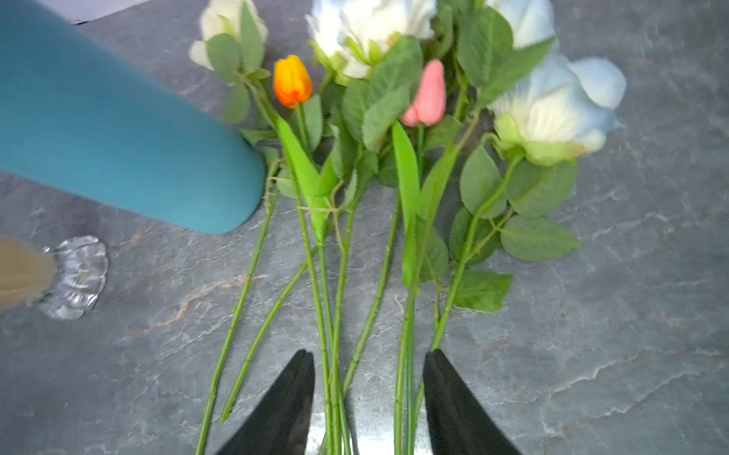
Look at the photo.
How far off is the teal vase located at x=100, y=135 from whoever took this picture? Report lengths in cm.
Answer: 13.9 centimetres
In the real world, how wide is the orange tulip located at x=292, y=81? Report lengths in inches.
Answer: 1.4 inches
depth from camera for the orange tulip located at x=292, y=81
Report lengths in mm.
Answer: 230 millimetres
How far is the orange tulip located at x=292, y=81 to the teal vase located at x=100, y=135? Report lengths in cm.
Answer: 14.2 centimetres
